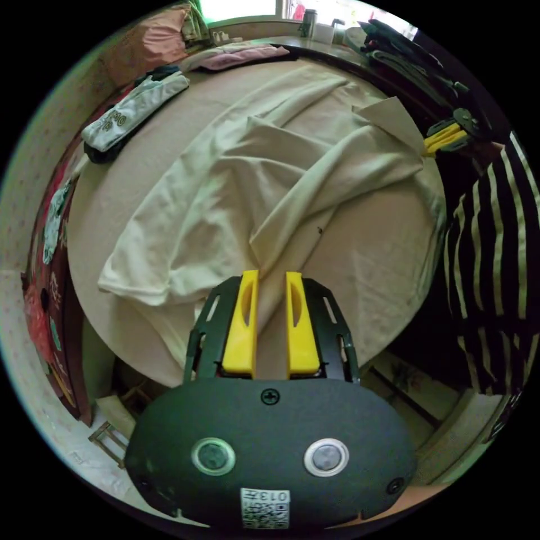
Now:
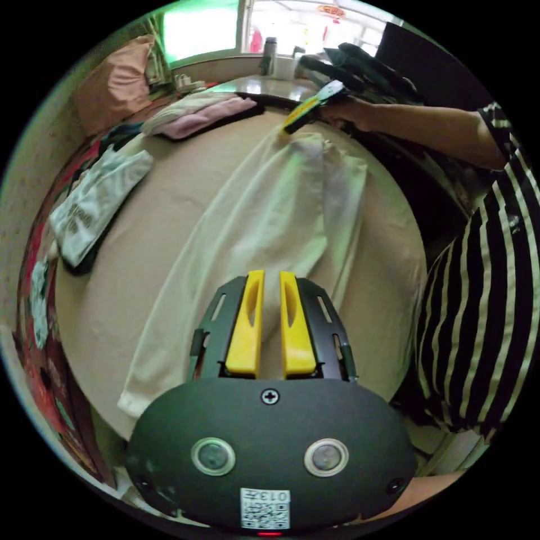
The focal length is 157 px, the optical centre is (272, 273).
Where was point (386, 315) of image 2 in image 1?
[401, 222]
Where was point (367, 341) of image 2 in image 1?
[377, 236]
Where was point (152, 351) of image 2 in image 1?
[147, 208]
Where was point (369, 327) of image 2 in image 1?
[380, 222]
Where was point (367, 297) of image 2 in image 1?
[378, 192]
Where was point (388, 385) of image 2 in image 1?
[399, 313]
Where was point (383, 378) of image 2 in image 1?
[394, 298]
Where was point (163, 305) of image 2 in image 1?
[172, 168]
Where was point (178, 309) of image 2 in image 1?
[184, 169]
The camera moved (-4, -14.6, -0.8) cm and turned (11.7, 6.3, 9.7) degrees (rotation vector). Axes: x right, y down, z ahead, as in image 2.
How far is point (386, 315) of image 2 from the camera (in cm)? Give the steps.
Same point in image 1: (401, 222)
Lens distortion: too large to triangulate
Depth ~ 23.6 cm
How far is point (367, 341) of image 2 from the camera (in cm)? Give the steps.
Same point in image 1: (377, 236)
Lens distortion: too large to triangulate
Depth ~ 22.1 cm
